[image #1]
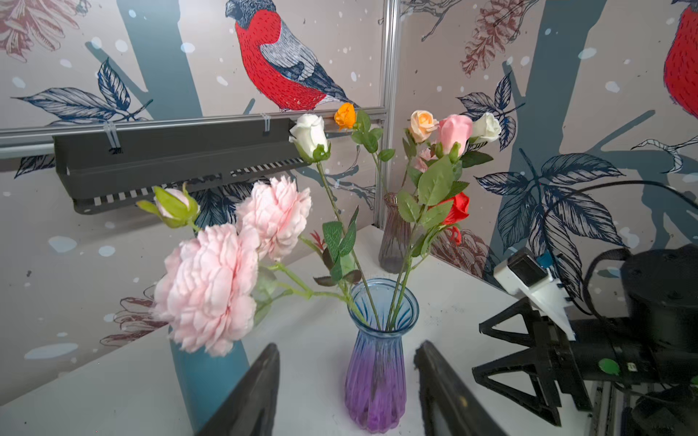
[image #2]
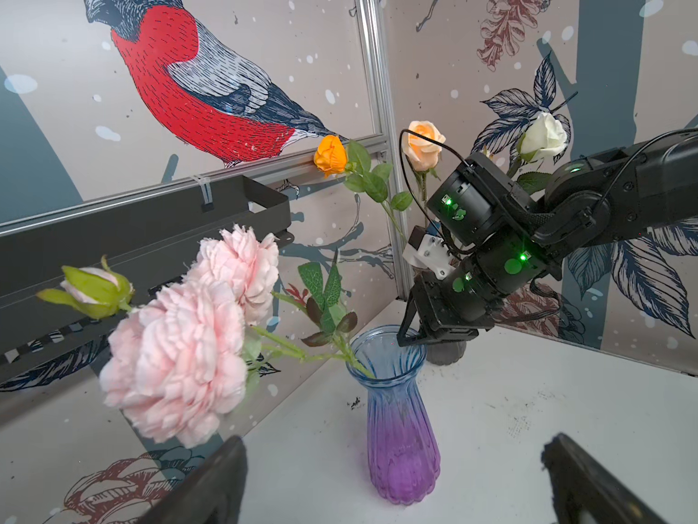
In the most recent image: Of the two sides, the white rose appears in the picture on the right.
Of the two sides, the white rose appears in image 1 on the right.
